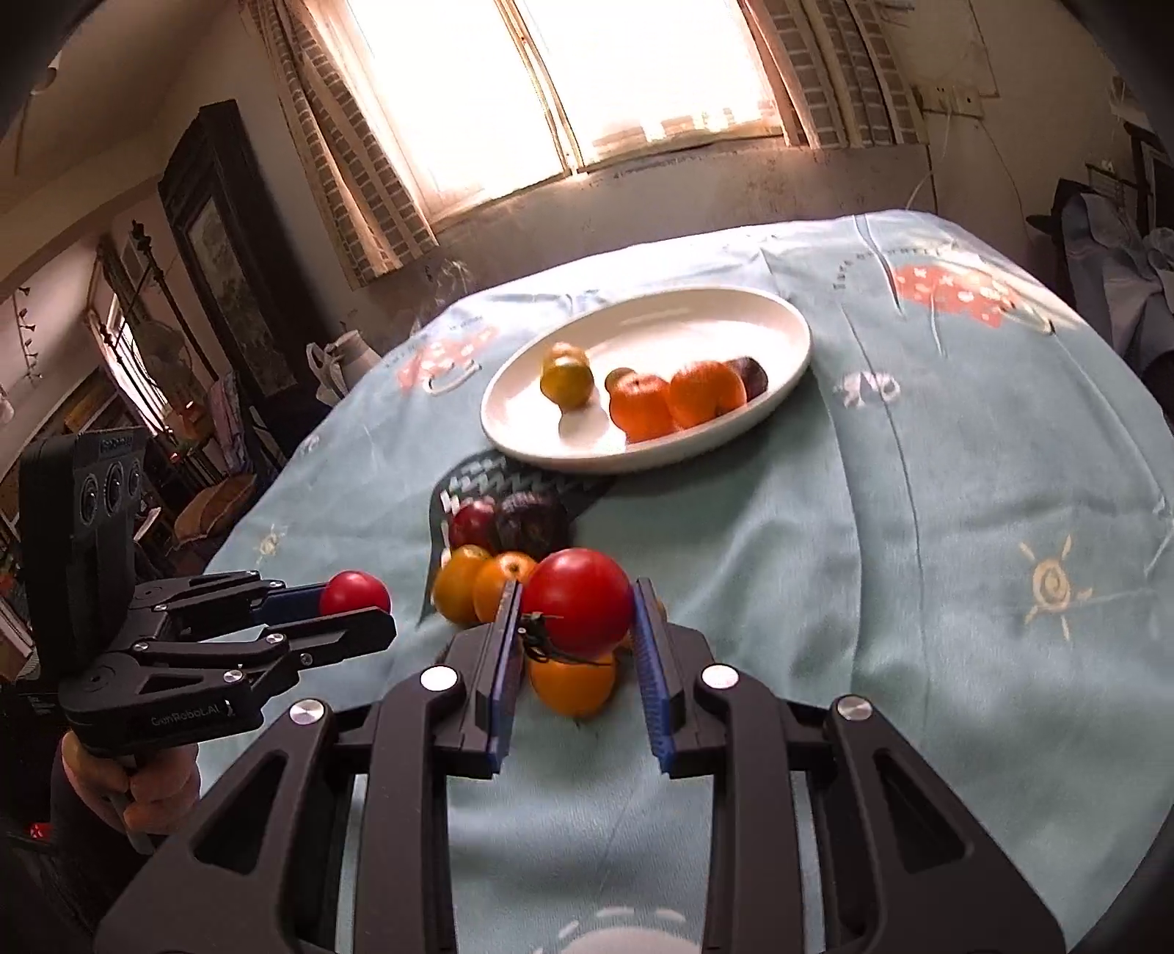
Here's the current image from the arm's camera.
Operator: In this photo, which edge of the dark wrinkled fruit at [532, 521] faces toward the white kettle: right or left?
(1) left (2) right
Robot: (1) left
Operator: To push the white kettle out of the shot without it ever being centred, should the camera turn left or right?
(1) left (2) right
Robot: (2) right
Operator: If a cord tied at the lens exactly reached the white kettle, would it be too short for the red tomato at [580, 594]?
(1) yes (2) no
Robot: (2) no
Operator: If the camera may only move in a straight line, which of the dark wrinkled fruit at [532, 521] or the red tomato at [580, 594] is the shorter trip to bump?
(1) the dark wrinkled fruit (2) the red tomato
Robot: (2) the red tomato
Operator: If the camera may only move in a straight line, which of the dark wrinkled fruit at [532, 521] or the white kettle is the shorter trip to bump?
(1) the white kettle (2) the dark wrinkled fruit
Robot: (2) the dark wrinkled fruit
